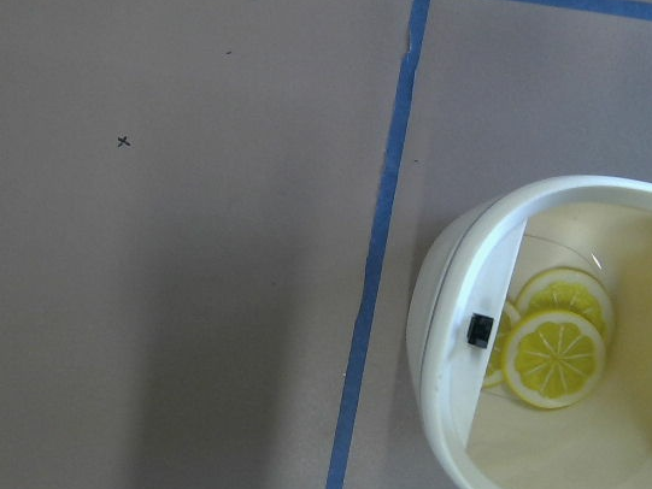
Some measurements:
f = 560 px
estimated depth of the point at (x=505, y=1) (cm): 34
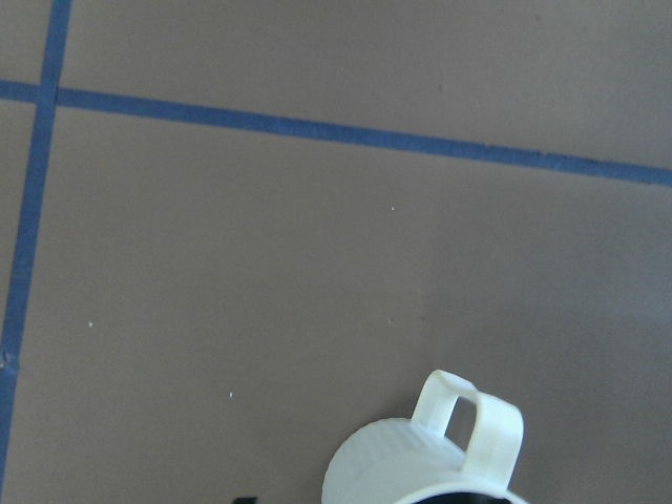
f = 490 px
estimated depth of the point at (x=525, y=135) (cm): 27
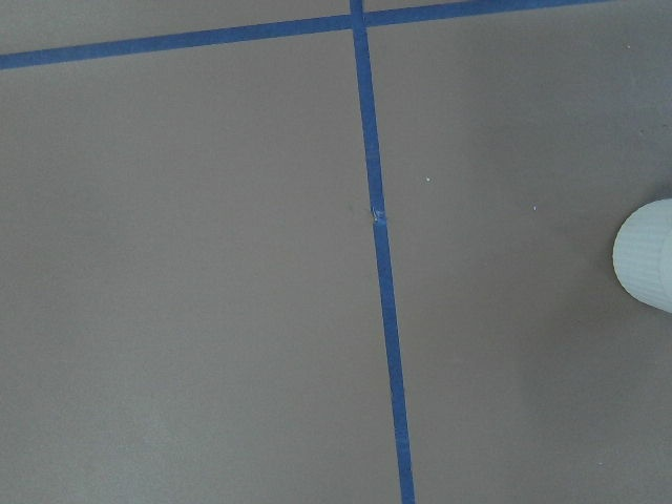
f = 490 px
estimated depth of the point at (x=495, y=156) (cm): 34
